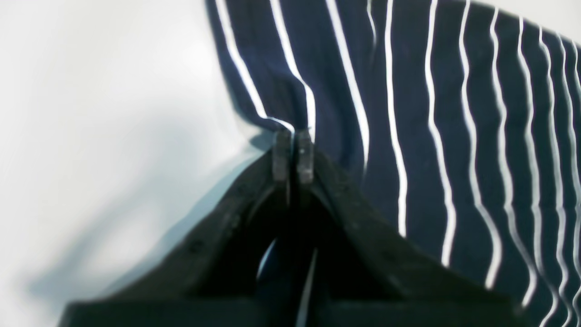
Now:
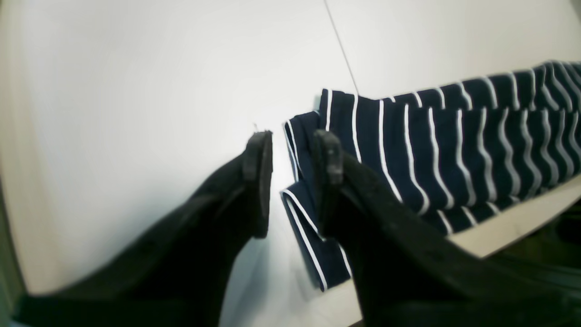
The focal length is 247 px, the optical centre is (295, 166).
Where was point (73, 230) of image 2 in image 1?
out of view
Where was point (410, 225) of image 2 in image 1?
on the gripper
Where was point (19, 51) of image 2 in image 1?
out of view
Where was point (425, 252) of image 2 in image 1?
on the gripper
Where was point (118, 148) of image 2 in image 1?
out of view
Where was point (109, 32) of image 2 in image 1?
out of view
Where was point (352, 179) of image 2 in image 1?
on the gripper
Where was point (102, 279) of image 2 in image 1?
on the gripper
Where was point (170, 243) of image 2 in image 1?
on the gripper
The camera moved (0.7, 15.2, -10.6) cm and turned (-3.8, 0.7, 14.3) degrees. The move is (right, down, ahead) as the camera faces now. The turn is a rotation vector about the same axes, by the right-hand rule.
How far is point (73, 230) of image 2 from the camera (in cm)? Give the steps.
Match in image 1: out of view, so can't triangulate
Depth by eye ≈ 18.2 cm
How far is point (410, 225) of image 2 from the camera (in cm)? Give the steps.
Match in image 1: it moves with the camera, so can't triangulate
Depth by eye ≈ 6.4 cm
